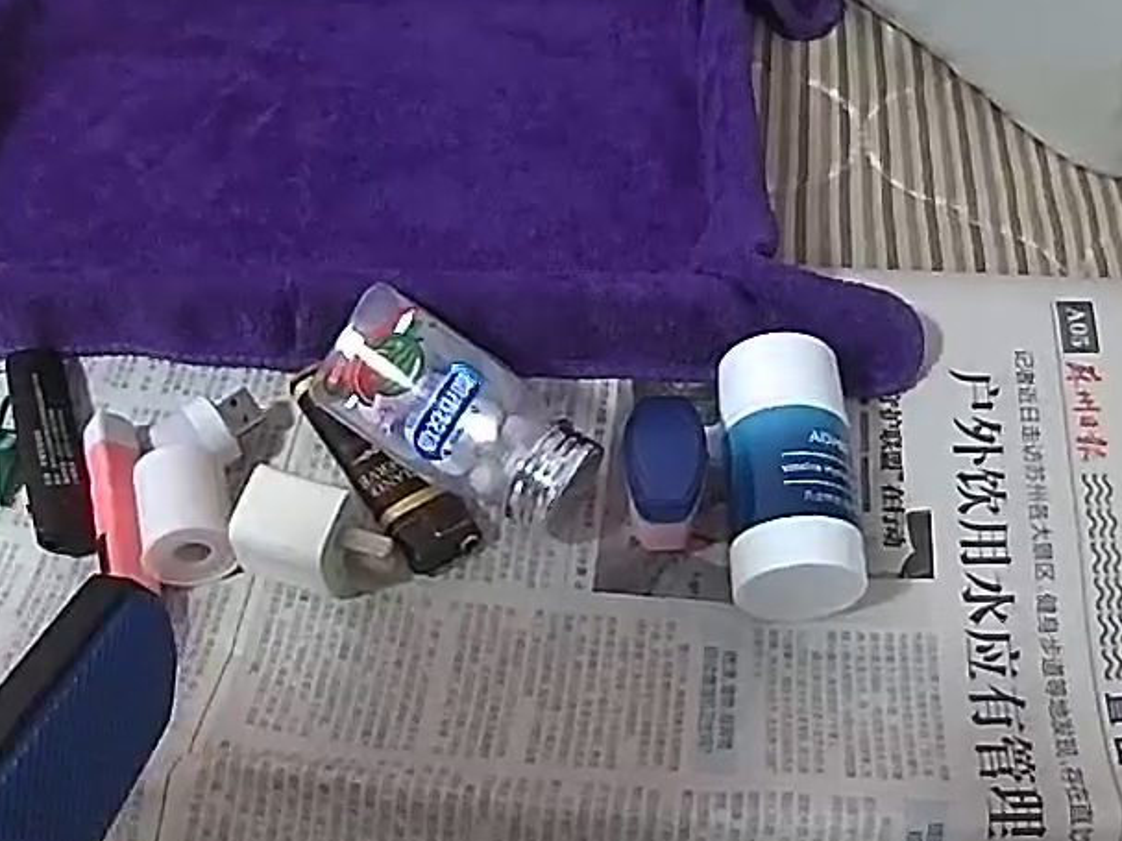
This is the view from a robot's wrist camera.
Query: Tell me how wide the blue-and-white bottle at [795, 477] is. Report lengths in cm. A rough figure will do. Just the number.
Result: 3
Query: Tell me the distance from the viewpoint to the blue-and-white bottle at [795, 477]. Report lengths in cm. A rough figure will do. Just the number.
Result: 29
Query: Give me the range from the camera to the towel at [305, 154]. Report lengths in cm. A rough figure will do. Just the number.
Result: 42
